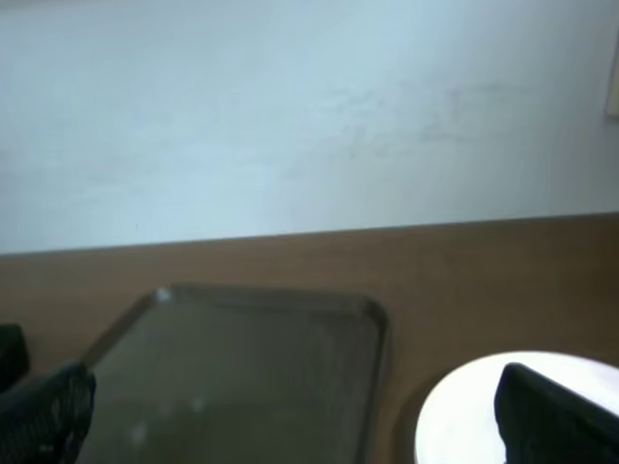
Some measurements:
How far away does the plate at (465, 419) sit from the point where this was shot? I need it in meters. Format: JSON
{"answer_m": 0.312}
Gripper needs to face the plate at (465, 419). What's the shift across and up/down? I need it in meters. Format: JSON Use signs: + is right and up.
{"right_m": 0.128, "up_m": -0.188}
